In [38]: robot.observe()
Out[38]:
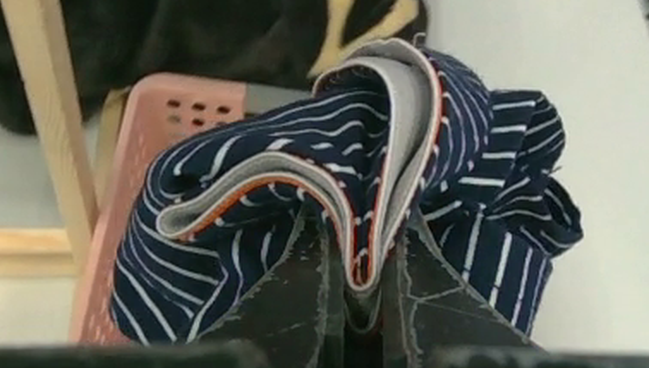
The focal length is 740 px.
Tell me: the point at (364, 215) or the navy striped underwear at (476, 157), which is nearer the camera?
point at (364, 215)
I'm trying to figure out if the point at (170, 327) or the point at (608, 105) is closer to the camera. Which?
point at (170, 327)
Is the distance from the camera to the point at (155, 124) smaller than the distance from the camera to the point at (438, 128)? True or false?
False.
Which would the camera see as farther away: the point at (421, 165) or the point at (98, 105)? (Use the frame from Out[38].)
point at (98, 105)
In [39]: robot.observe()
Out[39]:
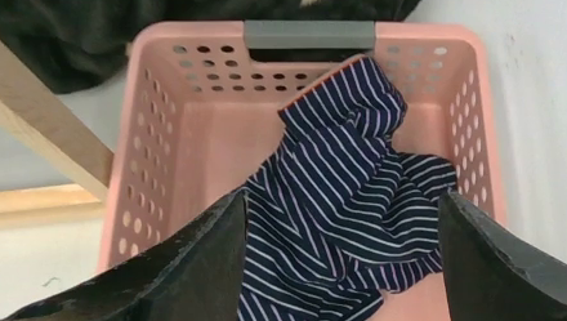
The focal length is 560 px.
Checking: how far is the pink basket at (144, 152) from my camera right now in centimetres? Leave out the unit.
34.1
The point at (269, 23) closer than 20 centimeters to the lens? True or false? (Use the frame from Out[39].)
False.
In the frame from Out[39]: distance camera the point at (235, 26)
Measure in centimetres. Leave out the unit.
33.7
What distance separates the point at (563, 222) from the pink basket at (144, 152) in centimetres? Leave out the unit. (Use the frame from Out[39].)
27.8
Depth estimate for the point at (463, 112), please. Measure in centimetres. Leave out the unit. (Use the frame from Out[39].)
34.3
